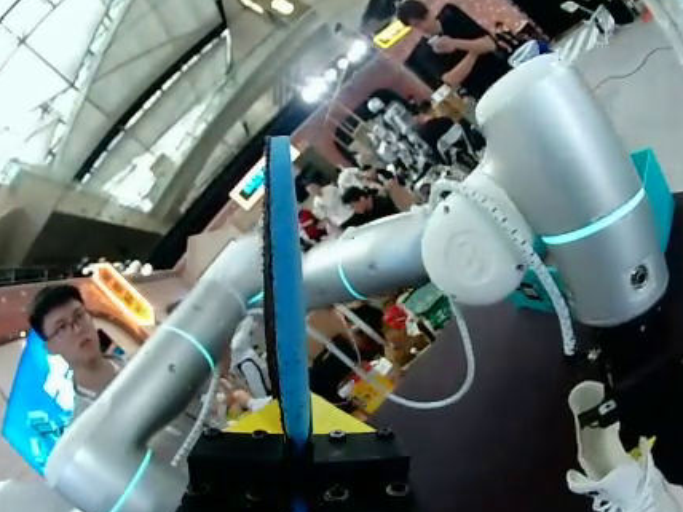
The range from the camera to the surface at column 517, row 476 is 40 cm.
Comparing the surface at column 228, row 155 and the surface at column 190, row 10, the smaller distance from the camera belongs to the surface at column 190, row 10.
From the lens, the surface at column 394, row 77 is about 585 cm away.
